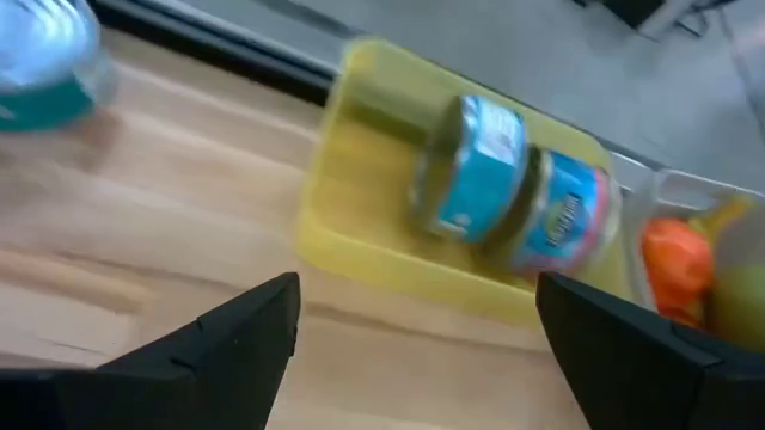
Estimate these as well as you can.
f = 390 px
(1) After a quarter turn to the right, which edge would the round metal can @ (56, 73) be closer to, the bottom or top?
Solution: top
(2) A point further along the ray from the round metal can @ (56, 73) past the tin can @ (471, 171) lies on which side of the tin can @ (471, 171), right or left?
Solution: right
